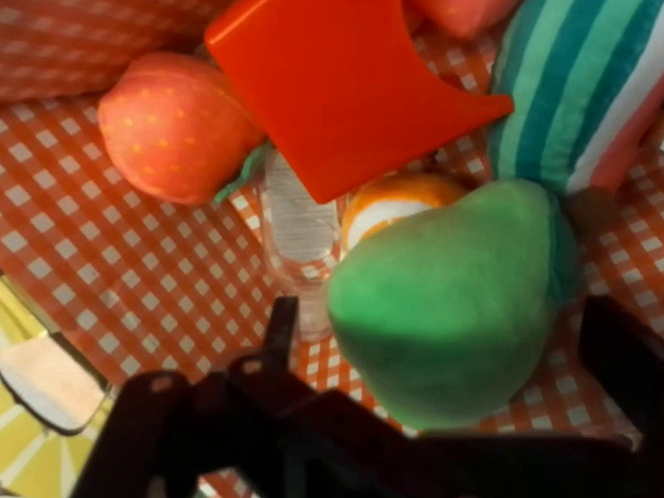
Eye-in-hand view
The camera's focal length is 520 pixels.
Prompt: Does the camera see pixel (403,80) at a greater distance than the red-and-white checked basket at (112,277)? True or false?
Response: false

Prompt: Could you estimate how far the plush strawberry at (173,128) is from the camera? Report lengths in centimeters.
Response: Around 16.3 cm.

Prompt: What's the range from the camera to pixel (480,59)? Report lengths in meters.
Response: It's 0.186 m away.

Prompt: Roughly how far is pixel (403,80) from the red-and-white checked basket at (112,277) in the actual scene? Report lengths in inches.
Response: Roughly 4.4 in in a straight line.

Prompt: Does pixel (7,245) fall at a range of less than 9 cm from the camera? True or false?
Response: false

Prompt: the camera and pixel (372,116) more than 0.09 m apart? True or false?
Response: true

